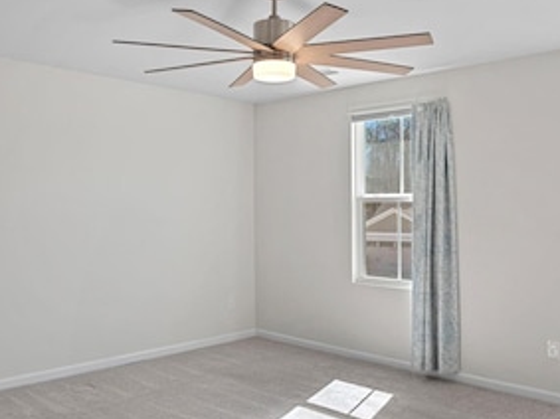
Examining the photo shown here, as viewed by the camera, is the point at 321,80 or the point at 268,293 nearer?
the point at 321,80

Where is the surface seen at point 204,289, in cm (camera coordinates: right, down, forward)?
(-75, 80, 601)

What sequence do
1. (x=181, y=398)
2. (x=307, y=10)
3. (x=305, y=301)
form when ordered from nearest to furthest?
(x=307, y=10), (x=181, y=398), (x=305, y=301)

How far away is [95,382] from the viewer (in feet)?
15.7

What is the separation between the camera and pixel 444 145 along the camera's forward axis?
15.9 ft

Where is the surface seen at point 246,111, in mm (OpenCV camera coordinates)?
(-353, -1029, 6390)

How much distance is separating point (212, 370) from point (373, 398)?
1454 millimetres

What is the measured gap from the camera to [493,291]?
4.65 meters

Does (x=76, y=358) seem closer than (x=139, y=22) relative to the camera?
No

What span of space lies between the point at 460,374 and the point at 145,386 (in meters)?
2.49

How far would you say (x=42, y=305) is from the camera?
4.82 meters

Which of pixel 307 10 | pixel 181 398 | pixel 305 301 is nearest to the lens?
pixel 307 10

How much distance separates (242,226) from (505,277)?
2.79 meters

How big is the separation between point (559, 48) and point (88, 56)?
342 cm

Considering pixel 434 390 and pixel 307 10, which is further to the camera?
pixel 434 390

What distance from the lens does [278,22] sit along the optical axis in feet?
9.65

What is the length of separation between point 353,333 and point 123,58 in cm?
313

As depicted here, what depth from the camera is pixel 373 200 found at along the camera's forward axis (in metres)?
5.56

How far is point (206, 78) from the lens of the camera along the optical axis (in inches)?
204

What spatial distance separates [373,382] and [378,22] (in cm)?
274

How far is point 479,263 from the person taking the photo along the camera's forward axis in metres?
4.72

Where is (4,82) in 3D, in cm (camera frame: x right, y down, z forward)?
(-209, -97, 462)

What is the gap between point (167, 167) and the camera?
18.6ft
